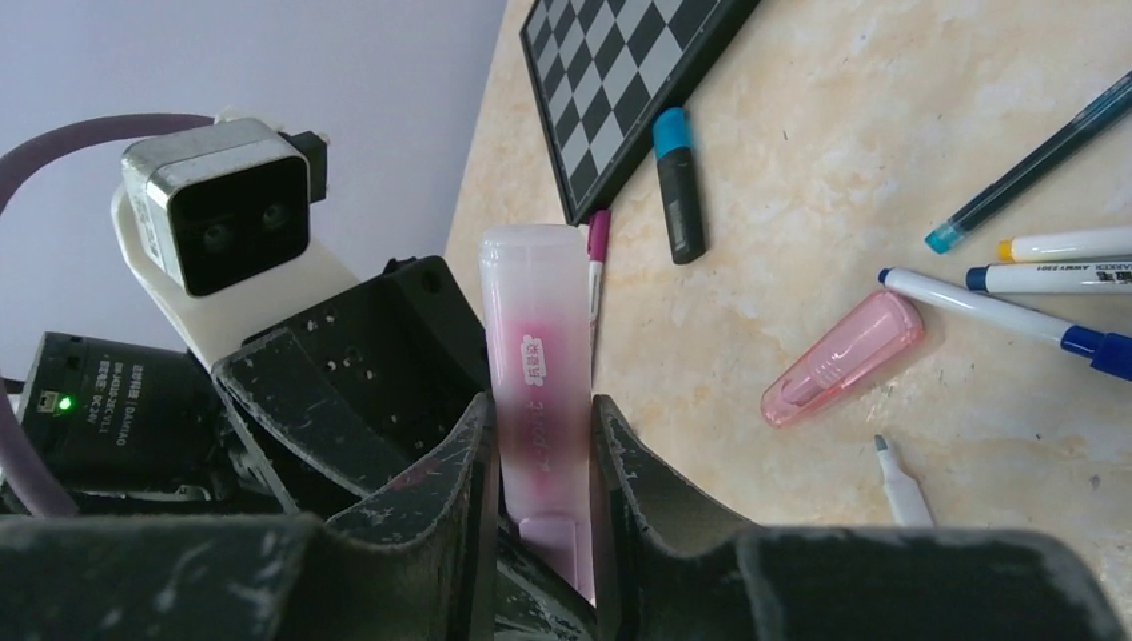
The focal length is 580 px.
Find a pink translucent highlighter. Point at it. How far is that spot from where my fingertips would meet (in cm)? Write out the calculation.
Where the fingertips would meet: at (550, 404), depth: about 14.9 cm
Pink translucent highlighter: at (879, 330), depth: about 23.6 cm
Ahead = object depth - fingertip depth = 23.6 - 14.9 = 8.7 cm
Right of the fingertips: about 13.3 cm
Down from the fingertips: about -1.8 cm
Straight-line distance = sqrt(ahead^2 + right^2 + down^2) = sqrt(8.7^2 + 13.3^2 + (-1.8)^2) = 16.0 cm
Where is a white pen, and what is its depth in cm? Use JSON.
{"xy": [1095, 243], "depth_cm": 18.3}
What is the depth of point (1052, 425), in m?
0.19
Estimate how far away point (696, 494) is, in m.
0.08
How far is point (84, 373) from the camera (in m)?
0.20
